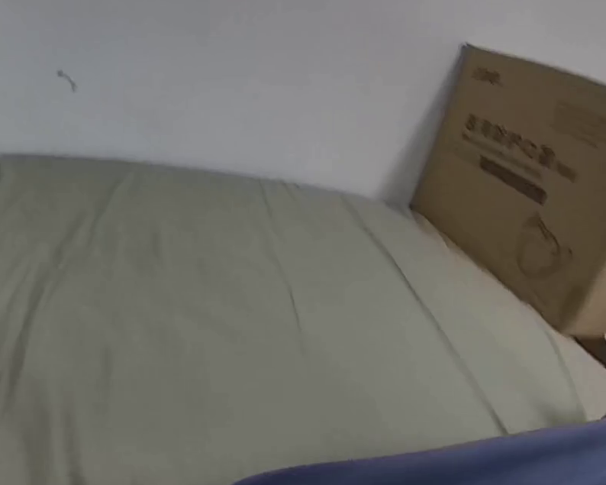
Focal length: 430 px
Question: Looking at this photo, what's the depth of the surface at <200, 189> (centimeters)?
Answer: roughly 81.7 centimeters

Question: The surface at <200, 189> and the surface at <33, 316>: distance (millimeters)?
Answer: roughly 506 millimeters

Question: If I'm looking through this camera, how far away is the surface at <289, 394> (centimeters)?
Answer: roughly 36.3 centimeters

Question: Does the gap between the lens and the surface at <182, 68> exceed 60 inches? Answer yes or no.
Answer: no

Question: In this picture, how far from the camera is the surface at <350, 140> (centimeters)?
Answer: roughly 110.2 centimeters

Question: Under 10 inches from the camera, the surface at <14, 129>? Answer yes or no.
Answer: no

